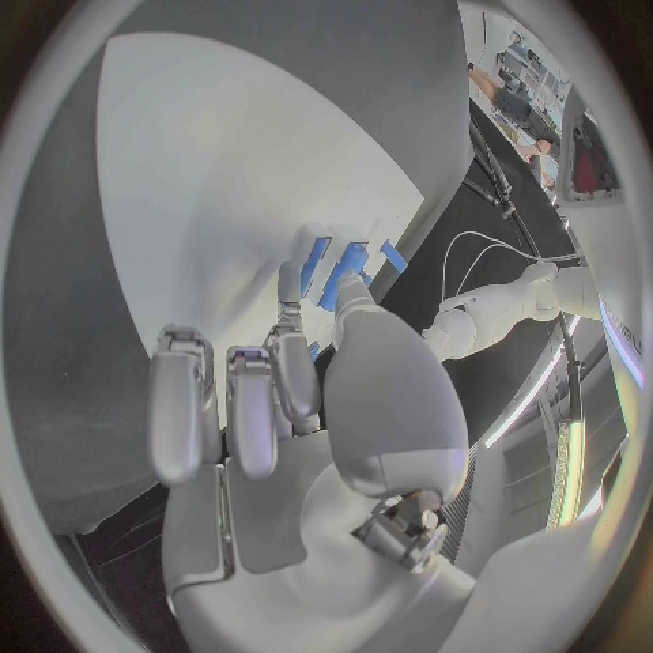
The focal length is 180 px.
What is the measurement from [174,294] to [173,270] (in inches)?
0.51

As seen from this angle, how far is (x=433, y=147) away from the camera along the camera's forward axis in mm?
167

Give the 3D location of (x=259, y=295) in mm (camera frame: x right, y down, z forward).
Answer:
(-47, -18, 136)

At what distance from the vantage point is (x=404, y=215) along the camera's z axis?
0.828 feet

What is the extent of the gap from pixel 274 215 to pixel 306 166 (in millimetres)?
29

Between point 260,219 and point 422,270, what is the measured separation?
0.677 metres

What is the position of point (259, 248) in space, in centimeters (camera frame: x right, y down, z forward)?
(-3.7, -3.8, 10.5)

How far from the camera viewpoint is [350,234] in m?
0.158

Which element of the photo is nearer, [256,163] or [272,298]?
[256,163]

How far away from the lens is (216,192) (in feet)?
0.211

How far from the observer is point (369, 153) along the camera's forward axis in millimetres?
111

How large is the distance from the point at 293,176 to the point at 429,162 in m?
0.227

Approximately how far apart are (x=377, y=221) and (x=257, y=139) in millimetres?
167

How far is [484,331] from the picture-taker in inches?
11.62

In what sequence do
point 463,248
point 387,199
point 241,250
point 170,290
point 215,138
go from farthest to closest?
point 463,248
point 387,199
point 241,250
point 170,290
point 215,138

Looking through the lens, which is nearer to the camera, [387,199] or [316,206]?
[316,206]

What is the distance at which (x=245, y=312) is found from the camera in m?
0.136

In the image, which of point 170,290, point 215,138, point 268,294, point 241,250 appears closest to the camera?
point 215,138

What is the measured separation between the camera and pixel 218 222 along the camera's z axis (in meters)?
0.074

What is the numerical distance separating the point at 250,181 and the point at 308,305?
6.03 inches

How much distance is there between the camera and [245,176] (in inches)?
2.71

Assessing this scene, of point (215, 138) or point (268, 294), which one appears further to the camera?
point (268, 294)

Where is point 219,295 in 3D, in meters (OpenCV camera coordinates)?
(-0.063, -0.015, 0.105)
